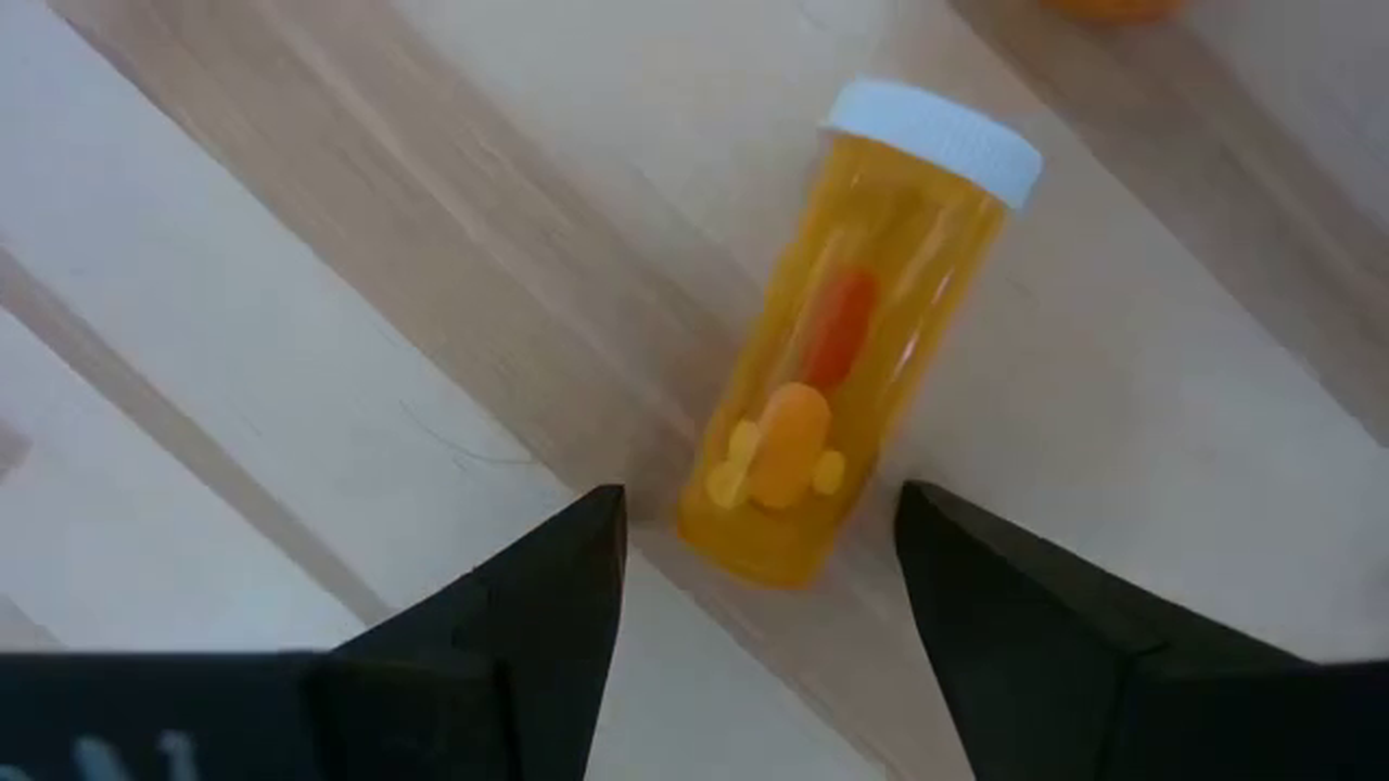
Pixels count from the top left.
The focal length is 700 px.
The breadth of the orange medicine bottle at (927,174) is about 2.3 centimetres.
The overall length of the orange medicine bottle at (927,174) works out to 6.5 centimetres.
